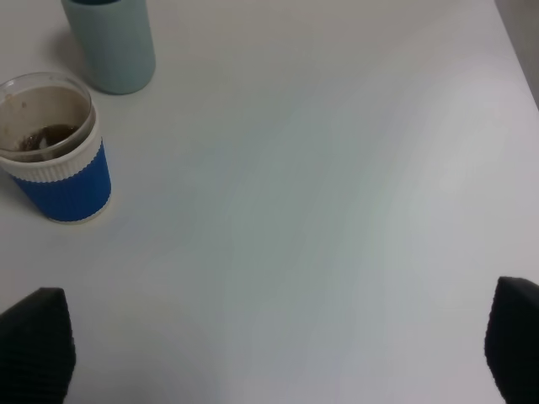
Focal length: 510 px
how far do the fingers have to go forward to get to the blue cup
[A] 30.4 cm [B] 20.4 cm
B
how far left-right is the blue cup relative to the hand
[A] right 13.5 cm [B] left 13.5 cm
B
